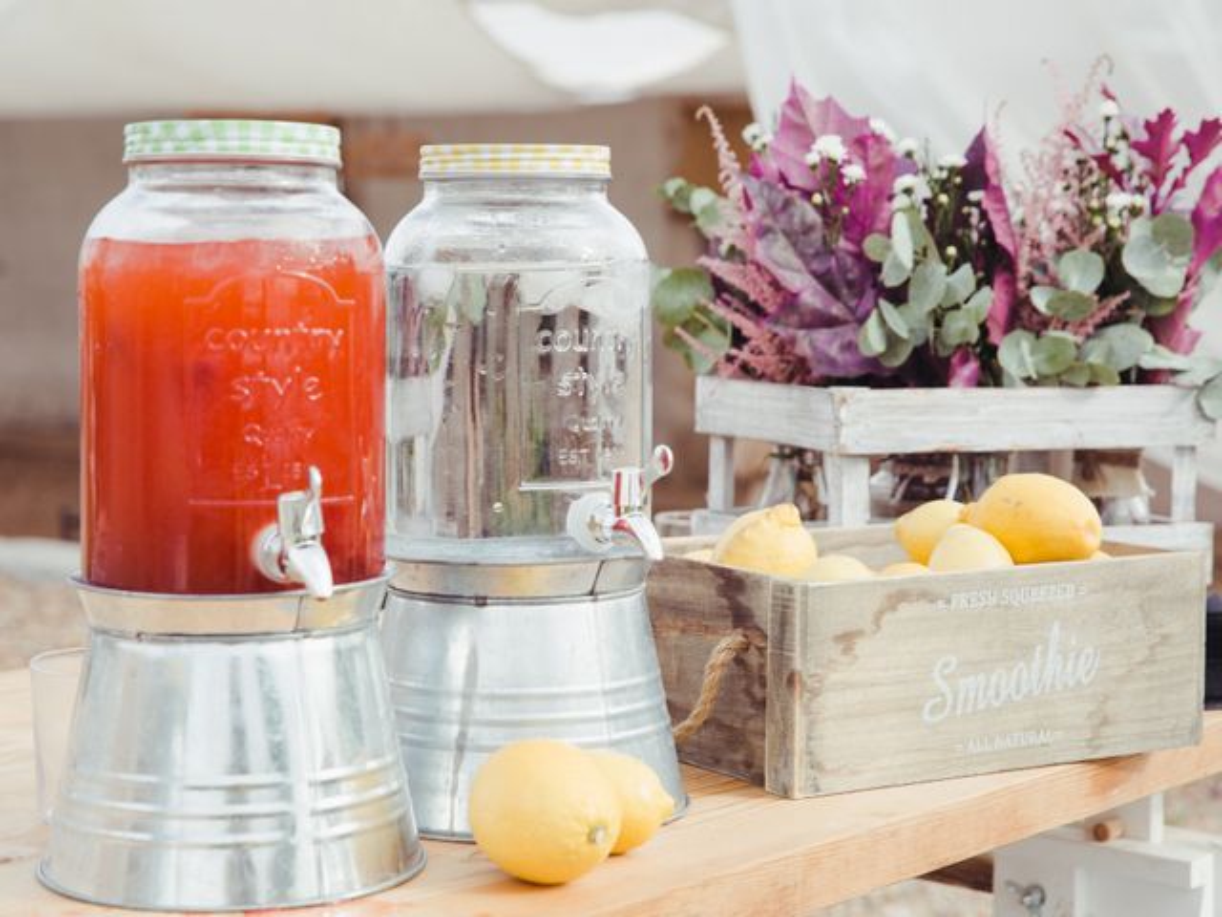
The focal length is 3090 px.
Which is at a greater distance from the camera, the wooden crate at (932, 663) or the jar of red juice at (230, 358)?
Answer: The more distant is the wooden crate.
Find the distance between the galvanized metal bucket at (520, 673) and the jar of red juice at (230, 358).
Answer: Looks like 31.3 centimeters.
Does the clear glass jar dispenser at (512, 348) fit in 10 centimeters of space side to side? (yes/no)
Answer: No
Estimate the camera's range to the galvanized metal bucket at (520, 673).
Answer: 195.1 centimeters from the camera.
